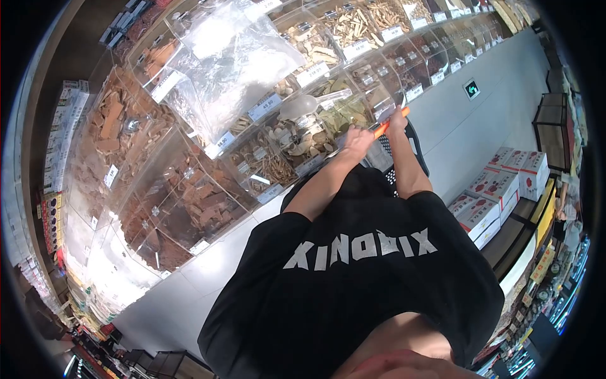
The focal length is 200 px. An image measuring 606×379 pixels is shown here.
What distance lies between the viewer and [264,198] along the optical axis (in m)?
0.69

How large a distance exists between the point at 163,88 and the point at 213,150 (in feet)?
0.81

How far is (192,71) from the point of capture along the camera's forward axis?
39.1 centimetres

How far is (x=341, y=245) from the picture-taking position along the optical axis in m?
0.26

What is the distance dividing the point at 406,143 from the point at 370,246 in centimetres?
34.8

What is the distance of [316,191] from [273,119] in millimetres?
346

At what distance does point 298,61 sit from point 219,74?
213 millimetres

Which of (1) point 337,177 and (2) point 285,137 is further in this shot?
(2) point 285,137

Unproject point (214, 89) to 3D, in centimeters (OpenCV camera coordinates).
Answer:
(-22.7, -26.8, 43.5)

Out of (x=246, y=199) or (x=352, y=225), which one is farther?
(x=246, y=199)

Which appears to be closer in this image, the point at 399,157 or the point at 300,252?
the point at 300,252

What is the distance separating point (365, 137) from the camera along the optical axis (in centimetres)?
50.8

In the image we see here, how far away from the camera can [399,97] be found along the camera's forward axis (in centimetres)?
69.3

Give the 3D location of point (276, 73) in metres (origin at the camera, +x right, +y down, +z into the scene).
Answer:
(-0.061, -0.314, 0.456)

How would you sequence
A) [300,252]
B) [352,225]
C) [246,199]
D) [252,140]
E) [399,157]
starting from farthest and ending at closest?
[246,199], [252,140], [399,157], [352,225], [300,252]

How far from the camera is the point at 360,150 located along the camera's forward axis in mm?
511

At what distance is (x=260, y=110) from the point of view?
51.1 cm

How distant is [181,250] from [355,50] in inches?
39.16

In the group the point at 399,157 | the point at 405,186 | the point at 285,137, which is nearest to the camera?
the point at 405,186

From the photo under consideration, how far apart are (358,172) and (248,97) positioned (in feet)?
1.26

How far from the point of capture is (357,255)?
0.25m

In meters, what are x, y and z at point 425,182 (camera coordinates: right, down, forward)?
(0.286, -0.016, 0.376)

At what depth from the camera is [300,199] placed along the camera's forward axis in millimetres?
370
